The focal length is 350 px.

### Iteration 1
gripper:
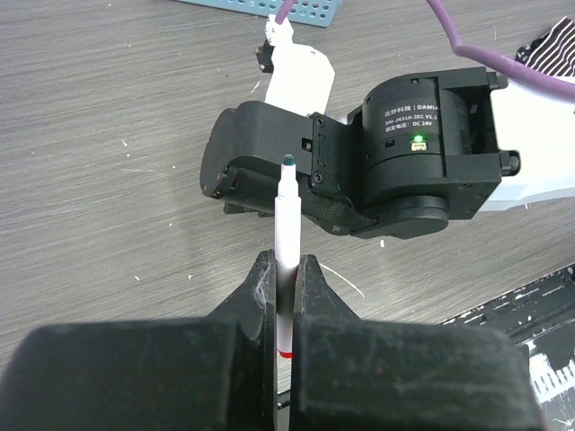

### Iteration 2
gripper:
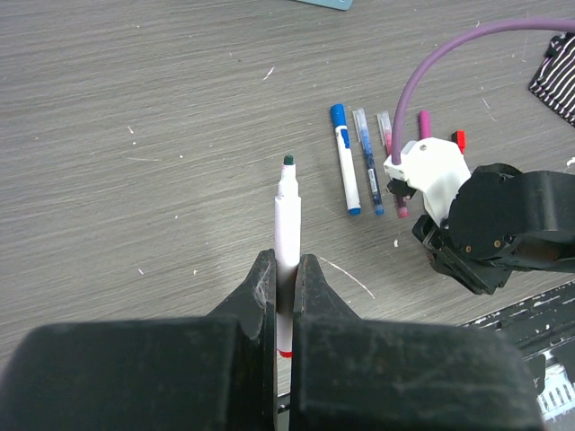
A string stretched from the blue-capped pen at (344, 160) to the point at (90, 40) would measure 34.6 centimeters.
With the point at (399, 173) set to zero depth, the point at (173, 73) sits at 12.9 centimeters.
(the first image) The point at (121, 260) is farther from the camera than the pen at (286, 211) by 27.0 centimeters.
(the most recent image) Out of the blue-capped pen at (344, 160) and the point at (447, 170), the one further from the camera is the blue-capped pen at (344, 160).
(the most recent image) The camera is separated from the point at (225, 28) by 46.3 centimeters.
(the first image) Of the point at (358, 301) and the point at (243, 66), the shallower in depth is the point at (358, 301).
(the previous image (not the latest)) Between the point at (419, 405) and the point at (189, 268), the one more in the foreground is the point at (419, 405).
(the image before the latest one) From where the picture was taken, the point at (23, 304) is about 35.9 centimeters away.
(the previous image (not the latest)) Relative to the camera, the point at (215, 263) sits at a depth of 40.5 centimeters.
